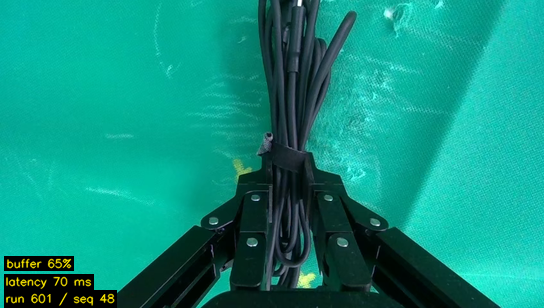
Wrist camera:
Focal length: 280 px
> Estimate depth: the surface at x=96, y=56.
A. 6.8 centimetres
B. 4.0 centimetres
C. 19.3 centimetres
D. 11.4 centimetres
C
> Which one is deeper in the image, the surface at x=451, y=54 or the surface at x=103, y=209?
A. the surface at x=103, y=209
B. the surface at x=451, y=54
A
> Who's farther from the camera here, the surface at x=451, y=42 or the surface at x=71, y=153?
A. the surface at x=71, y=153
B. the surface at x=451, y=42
A
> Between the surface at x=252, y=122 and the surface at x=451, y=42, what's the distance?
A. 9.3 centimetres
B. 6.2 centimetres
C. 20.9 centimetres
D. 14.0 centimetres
D
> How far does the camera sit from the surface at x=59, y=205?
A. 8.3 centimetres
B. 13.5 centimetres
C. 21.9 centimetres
C
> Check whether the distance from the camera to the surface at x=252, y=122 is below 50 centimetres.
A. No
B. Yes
B
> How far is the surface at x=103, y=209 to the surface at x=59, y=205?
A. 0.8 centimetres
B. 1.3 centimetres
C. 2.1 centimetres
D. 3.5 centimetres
D
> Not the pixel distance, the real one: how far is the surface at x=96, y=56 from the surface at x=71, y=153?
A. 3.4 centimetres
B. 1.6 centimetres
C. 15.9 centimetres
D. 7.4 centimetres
D
